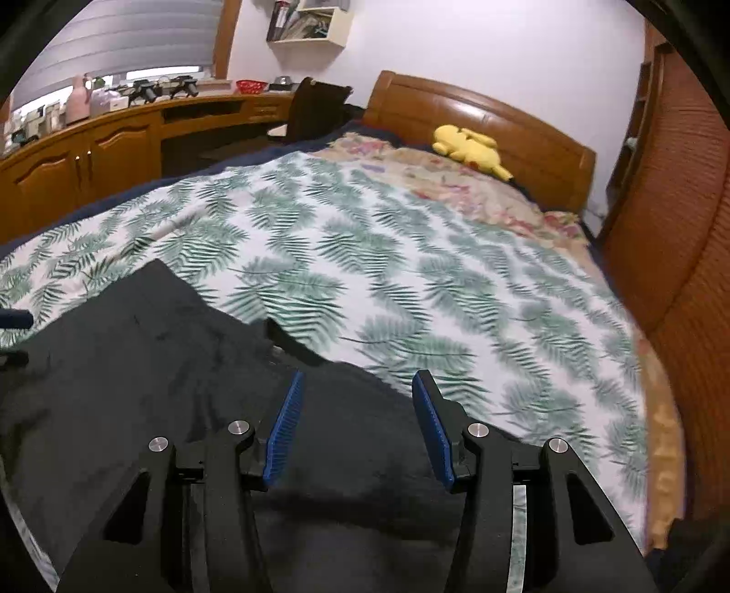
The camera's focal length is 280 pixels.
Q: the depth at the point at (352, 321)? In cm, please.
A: approximately 36.3 cm
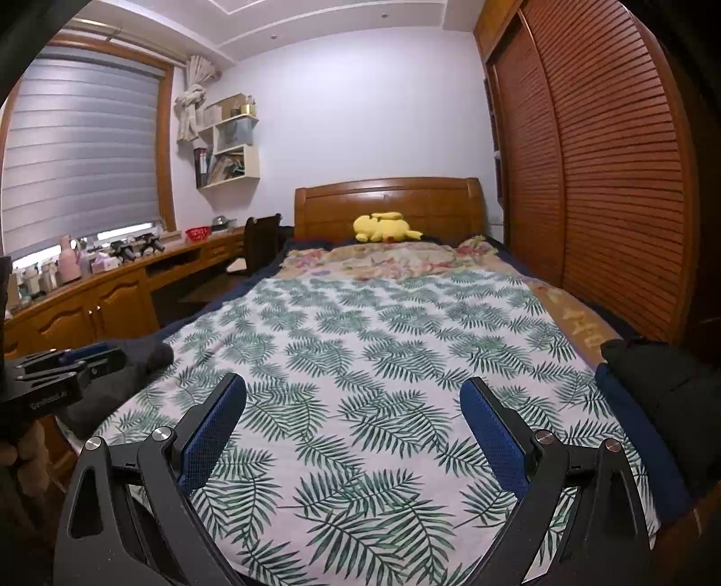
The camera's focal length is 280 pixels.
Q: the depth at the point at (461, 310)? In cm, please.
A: approximately 79.8 cm
